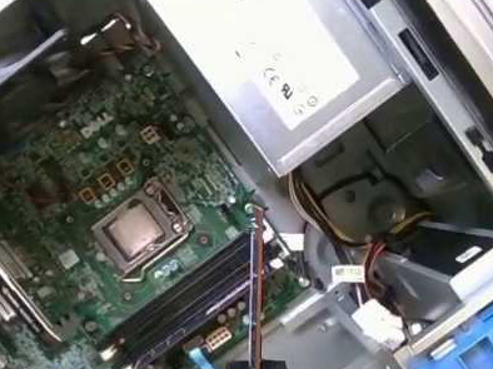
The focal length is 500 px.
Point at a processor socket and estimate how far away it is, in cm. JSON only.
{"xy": [149, 223], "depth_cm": 38.4}
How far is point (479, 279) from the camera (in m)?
0.247
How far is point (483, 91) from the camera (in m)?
0.227
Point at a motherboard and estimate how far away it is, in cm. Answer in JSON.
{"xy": [85, 242], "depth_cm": 38.9}
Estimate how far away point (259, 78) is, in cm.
24.0
